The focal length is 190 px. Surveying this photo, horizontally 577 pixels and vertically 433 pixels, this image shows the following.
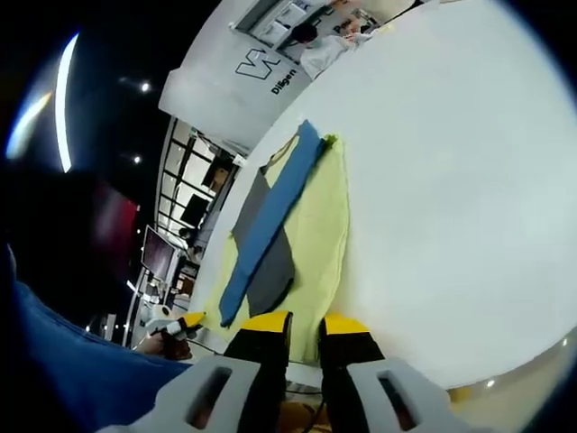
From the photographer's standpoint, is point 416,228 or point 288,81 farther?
point 288,81

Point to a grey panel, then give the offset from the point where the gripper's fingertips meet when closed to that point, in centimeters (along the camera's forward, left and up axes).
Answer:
(270,266), offset (9.0, 4.5, 0.8)

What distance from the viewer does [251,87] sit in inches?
84.20

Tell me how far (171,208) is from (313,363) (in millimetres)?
6317

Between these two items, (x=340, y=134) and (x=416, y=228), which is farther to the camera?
(x=340, y=134)

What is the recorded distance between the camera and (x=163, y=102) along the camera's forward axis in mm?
2009

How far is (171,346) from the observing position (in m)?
0.284

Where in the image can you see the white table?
(460, 162)

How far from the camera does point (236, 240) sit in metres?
0.396

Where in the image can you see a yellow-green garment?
[319, 217]

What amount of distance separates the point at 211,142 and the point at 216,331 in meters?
2.902

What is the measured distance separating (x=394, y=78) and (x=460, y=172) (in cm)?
21.5

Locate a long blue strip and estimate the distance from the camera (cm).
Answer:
[270, 211], 29.1 cm

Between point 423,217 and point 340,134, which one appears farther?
point 340,134

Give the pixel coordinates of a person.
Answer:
(319, 44)

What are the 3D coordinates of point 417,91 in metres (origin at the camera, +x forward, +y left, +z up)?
(0.139, -0.129, 0.147)

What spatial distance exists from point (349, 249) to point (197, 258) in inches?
146.65

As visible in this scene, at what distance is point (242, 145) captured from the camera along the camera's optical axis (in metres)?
2.728

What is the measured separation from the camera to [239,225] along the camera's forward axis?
0.426 metres

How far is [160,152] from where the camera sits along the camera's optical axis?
3462mm

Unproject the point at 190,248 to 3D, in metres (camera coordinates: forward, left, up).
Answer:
(3.356, 2.186, -0.445)

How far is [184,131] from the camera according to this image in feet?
10.330
